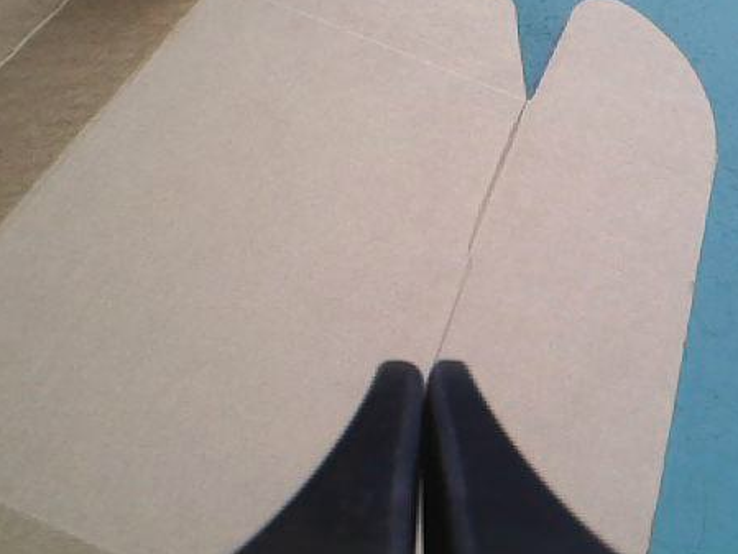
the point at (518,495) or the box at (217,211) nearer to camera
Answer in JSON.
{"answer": "point at (518,495)"}

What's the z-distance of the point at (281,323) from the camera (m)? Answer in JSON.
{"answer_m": 0.343}

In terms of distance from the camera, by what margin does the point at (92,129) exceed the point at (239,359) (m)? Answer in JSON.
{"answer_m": 0.067}

